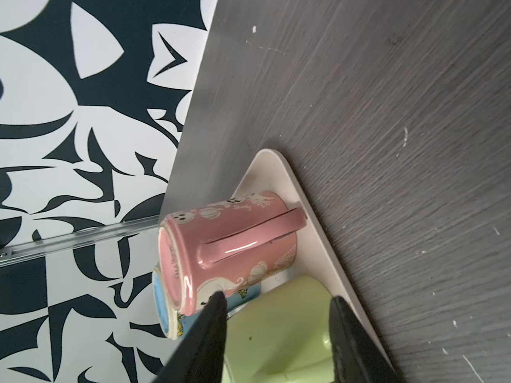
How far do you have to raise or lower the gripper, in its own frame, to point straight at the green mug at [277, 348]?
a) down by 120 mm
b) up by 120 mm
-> a
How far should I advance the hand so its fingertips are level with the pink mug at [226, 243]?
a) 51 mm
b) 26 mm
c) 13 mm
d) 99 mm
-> d
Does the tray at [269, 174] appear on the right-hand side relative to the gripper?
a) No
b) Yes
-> a
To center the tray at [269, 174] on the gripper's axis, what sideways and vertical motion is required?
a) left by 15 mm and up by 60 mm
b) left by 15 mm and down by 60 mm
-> b
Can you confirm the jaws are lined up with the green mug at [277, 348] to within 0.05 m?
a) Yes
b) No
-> b
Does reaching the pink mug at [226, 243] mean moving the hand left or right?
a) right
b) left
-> b
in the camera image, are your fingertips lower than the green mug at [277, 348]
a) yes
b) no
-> b
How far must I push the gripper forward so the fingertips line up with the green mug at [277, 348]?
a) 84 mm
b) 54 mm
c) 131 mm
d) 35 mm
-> b
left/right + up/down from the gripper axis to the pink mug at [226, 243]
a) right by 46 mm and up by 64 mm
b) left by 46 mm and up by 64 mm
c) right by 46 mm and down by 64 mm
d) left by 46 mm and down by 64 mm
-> d
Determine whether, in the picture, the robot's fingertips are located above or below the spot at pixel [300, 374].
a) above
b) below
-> a
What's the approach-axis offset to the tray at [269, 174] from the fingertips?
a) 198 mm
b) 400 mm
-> a
